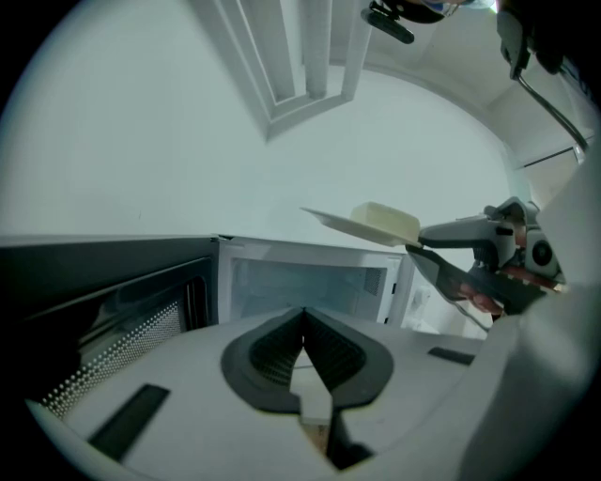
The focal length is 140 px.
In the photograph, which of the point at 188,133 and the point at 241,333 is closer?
the point at 241,333

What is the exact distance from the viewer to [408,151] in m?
0.664

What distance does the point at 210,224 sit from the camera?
1.397 feet

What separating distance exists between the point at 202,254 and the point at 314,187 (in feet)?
2.205

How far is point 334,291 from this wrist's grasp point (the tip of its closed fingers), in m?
0.355

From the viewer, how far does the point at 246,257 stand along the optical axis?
0.637 ft

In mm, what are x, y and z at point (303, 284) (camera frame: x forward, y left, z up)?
(489, -9, -159)

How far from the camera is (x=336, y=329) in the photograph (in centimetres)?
7.3

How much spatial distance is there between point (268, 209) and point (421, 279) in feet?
2.253

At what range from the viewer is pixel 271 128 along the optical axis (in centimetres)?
77.9

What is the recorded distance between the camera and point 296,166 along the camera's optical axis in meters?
0.730

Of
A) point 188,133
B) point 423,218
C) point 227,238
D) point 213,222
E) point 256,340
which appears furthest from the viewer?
point 423,218

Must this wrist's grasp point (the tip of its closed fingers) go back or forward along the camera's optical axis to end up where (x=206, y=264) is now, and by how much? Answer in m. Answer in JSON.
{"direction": "forward", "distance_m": 0.027}

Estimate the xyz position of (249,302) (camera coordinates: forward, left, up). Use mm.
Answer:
(398, 158, -195)

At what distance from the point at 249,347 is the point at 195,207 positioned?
434 mm

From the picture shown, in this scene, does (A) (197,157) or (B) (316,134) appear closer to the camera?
(A) (197,157)

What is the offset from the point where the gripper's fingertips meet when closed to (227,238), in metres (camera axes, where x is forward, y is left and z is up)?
(0.077, 0.111, 0.055)

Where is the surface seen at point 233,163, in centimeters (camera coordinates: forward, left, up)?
(50.2, 27.3, 30.5)

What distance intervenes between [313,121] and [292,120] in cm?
13.7

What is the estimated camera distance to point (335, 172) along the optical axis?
70.7 cm

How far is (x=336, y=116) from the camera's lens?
2.428ft

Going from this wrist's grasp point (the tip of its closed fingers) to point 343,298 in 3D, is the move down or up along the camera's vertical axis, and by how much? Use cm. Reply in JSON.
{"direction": "down", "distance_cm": 11.5}

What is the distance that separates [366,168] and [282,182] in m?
0.468

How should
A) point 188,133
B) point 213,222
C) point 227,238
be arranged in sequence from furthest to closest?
point 213,222
point 188,133
point 227,238

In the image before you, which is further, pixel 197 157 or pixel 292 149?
pixel 292 149

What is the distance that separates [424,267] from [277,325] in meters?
0.125

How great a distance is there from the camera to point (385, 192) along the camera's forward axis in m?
0.663
